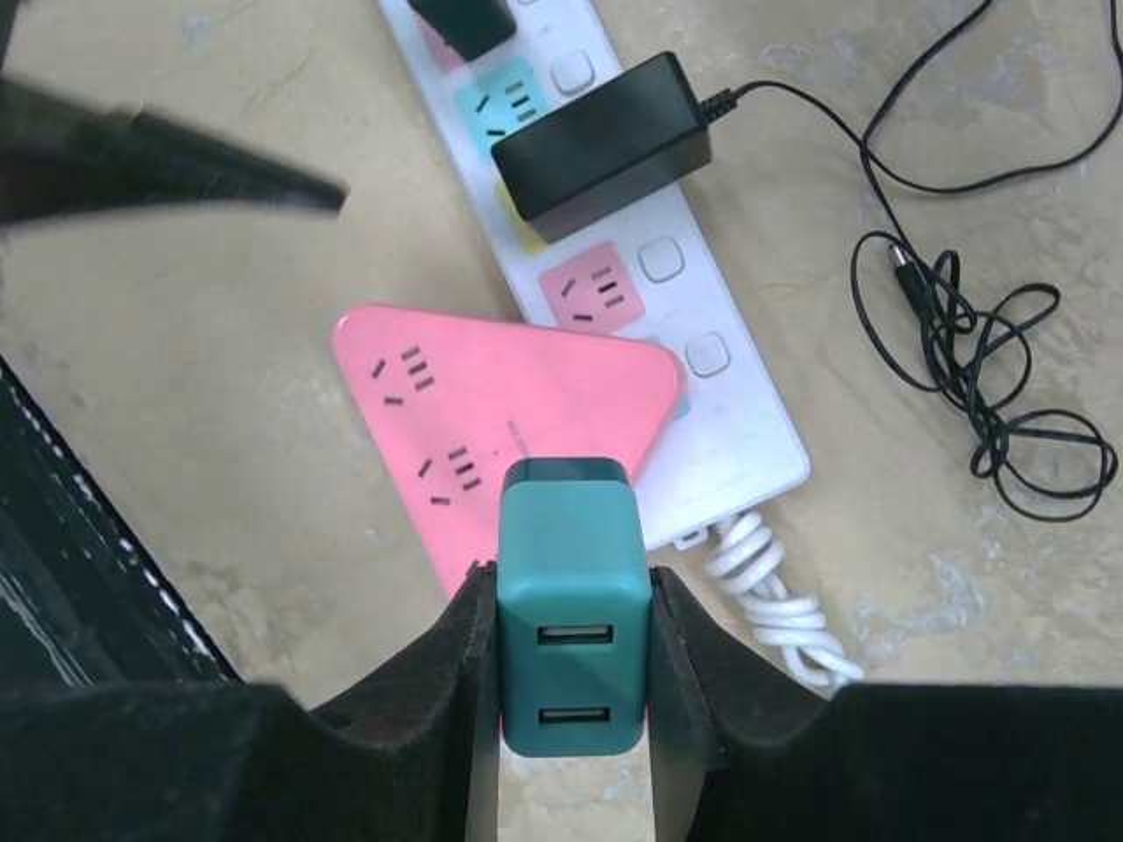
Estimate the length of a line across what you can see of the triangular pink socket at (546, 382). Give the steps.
Real size ≈ 10.6 cm
Opposite edges: (384, 460), (636, 340)
Size in pixels = √((636 - 384)² + (460 - 340)²) = 279 px
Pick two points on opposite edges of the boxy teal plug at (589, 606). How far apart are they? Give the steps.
Real size ≈ 2.2 cm
Opposite edges: (497, 606), (651, 606)
Size in pixels = 651 - 497 = 154 px
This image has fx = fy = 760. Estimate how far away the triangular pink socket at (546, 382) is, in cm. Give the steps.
Depth = focal length · real size / size in pixels = 760 · 10.6 / 279 = 28.9 cm
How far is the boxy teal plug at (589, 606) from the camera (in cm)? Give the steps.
Depth = focal length · real size / size in pixels = 760 · 2.2 / 154 = 10.9 cm
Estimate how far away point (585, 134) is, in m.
0.257
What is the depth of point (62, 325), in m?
0.370
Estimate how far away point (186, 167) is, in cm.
16.4
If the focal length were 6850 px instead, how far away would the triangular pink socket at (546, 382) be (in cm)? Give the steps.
Depth = focal length · real size / size in pixels = 6850 · 10.6 / 279 = 260.3 cm
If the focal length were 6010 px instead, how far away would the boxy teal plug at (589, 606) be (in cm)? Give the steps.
Depth = focal length · real size / size in pixels = 6010 · 2.2 / 154 = 85.9 cm
